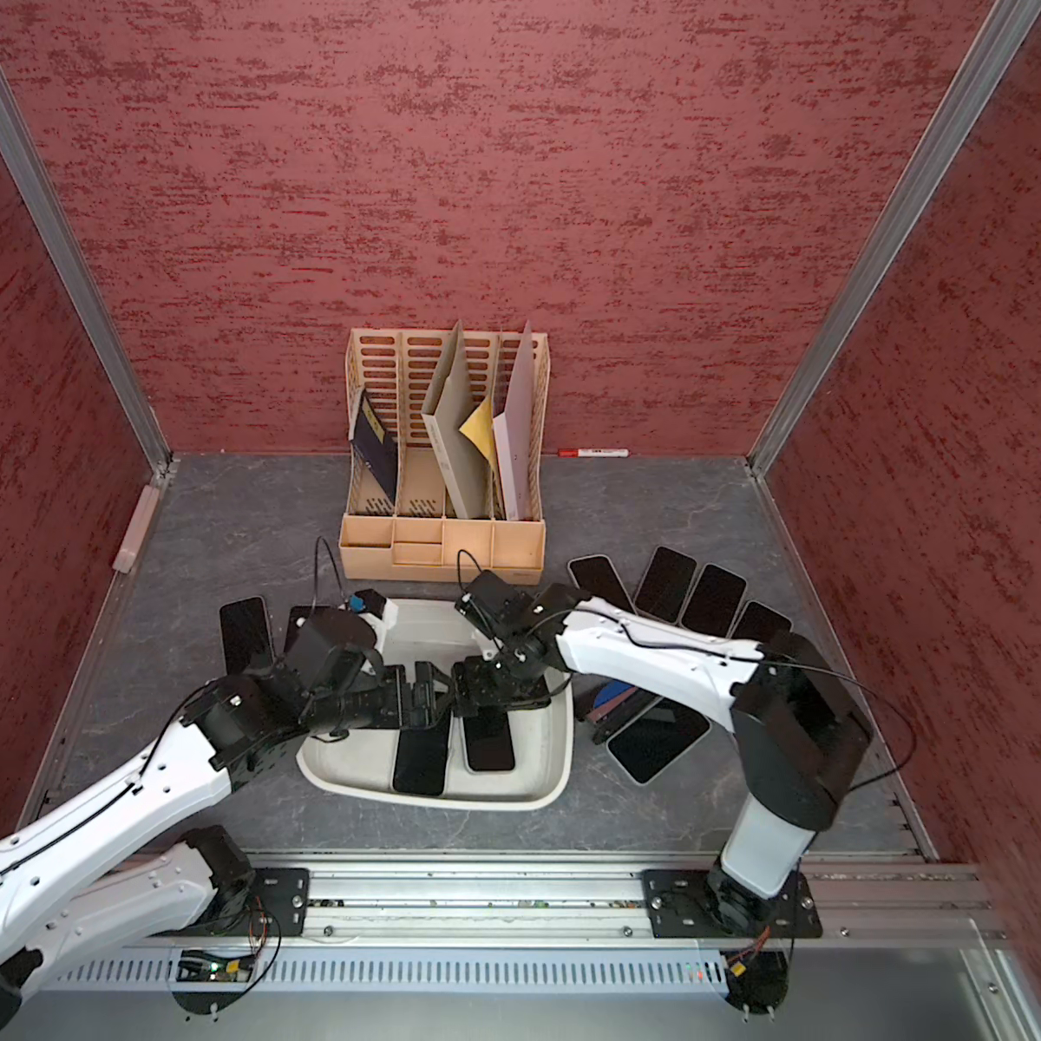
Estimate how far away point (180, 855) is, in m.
0.635
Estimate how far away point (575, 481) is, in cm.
120.5
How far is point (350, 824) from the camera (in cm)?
81.7
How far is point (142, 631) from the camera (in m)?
1.002
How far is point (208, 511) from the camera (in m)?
1.149
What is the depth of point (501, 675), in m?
0.744
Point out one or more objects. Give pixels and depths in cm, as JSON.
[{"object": "black phone", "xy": [246, 622], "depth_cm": 99.7}, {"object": "grey cardboard folder", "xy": [470, 470], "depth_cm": 102.9}, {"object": "dark blue booklet", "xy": [374, 441], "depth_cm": 113.8}, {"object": "beige plastic file organizer", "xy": [448, 433], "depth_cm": 91.6}, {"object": "pink grey folder", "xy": [513, 474], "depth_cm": 95.9}]
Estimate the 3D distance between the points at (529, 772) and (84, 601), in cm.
74.4
